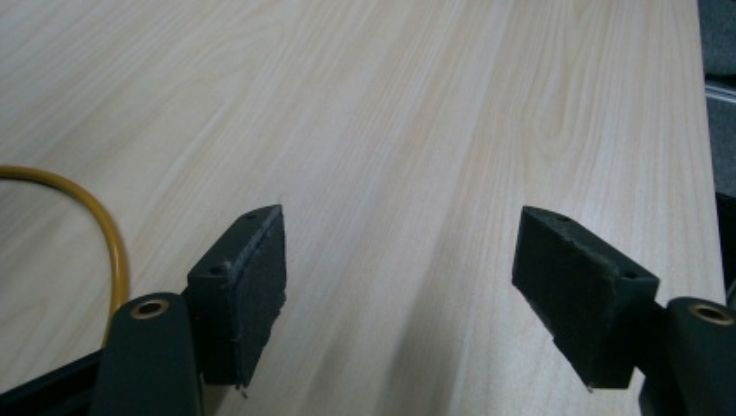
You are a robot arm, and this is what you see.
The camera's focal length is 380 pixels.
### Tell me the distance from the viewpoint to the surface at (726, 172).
roughly 100.9 cm

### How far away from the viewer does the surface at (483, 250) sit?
roughly 15.1 cm

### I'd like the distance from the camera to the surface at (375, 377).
roughly 12.8 cm

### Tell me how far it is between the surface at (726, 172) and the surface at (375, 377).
roughly 131.4 cm

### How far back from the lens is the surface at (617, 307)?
roughly 6.8 cm

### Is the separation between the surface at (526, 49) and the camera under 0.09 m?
no

